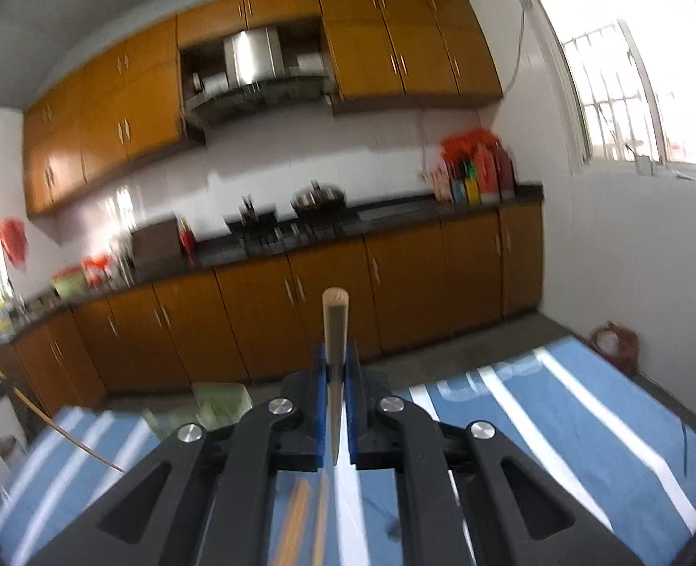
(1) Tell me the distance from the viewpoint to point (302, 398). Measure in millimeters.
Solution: 86 millimeters.
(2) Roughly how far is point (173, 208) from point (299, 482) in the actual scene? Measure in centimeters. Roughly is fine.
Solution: 197 centimeters.
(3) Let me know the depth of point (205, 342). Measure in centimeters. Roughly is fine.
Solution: 143 centimeters.
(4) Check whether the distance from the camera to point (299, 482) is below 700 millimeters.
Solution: Yes.
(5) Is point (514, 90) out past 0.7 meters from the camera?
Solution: Yes.
